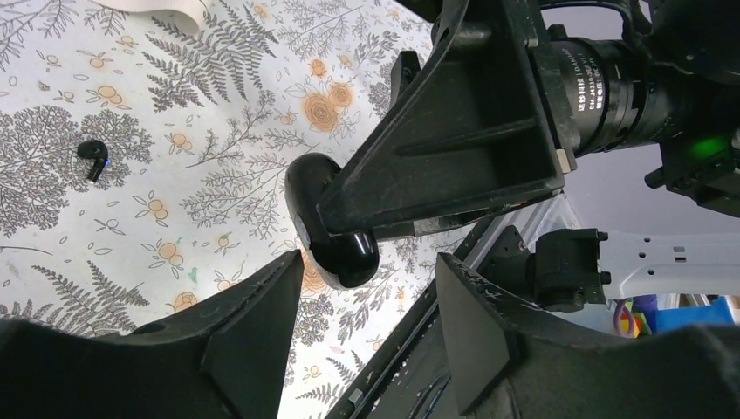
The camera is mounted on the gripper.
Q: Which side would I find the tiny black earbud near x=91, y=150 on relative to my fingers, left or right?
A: left
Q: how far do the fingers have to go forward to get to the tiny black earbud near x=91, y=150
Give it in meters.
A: 0.125
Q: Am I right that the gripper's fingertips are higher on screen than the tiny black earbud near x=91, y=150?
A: no
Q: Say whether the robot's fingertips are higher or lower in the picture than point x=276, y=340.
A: higher
